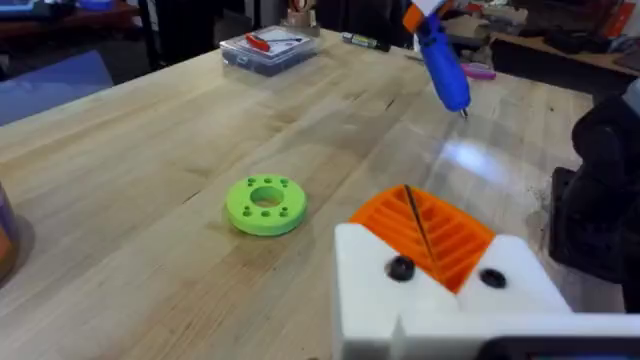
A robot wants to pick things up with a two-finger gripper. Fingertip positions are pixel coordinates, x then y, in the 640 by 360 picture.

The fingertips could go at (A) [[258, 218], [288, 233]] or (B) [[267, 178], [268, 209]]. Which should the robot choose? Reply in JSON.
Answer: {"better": "B", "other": "finger_hits_object"}

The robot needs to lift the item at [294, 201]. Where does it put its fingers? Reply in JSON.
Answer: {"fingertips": [[212, 226], [269, 204]]}

